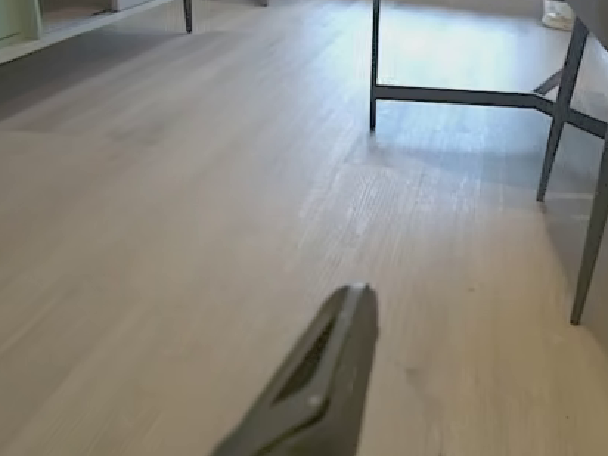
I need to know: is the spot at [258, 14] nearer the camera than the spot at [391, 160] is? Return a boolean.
false

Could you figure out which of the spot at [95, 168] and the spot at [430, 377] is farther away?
The spot at [95, 168] is more distant.

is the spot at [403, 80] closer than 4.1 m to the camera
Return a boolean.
true

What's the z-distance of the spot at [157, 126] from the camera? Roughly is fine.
That's 1.9 m.

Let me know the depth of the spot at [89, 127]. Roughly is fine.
1.9 m.

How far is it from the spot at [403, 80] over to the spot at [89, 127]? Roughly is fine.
About 0.9 m.

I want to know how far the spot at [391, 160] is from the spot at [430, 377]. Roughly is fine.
About 0.8 m.

